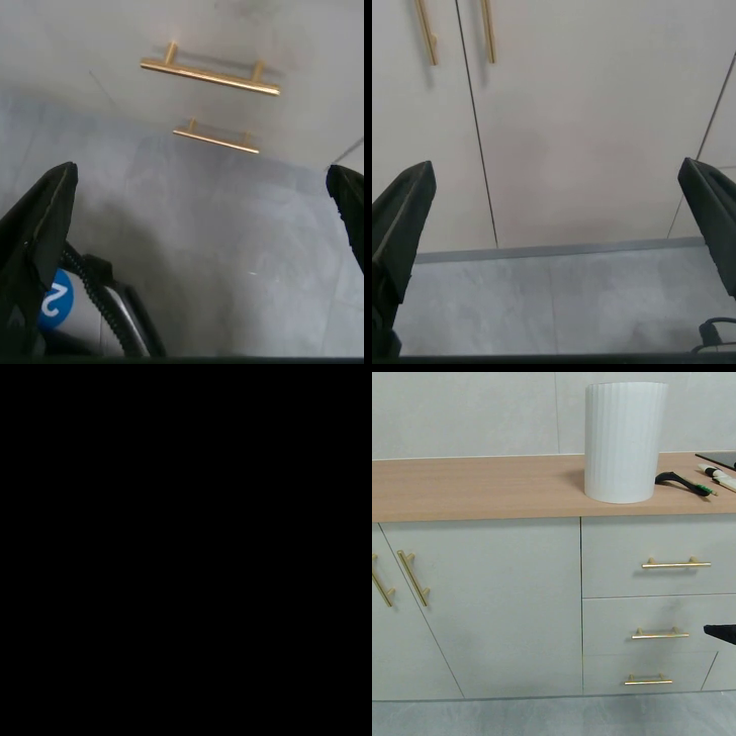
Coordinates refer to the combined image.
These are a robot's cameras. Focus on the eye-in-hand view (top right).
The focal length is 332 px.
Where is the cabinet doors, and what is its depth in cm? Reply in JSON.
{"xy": [597, 120], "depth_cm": 55.5}
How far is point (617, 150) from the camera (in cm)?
59.9
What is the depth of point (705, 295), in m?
0.800
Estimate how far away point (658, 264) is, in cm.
87.8
